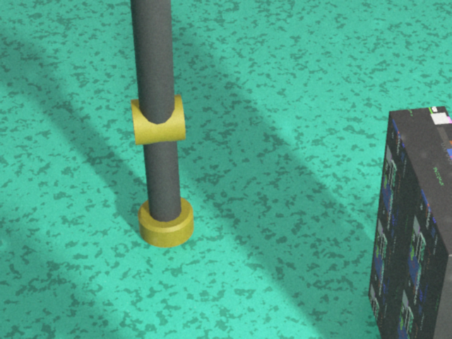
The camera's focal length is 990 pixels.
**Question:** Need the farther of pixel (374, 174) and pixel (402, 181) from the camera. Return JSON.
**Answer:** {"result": "pixel (374, 174)"}

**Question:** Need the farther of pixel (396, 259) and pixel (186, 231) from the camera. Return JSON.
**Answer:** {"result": "pixel (186, 231)"}

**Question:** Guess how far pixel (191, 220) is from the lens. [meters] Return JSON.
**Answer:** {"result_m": 1.25}

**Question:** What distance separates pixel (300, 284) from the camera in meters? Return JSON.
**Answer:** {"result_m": 1.21}

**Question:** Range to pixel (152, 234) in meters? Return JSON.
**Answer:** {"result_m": 1.24}

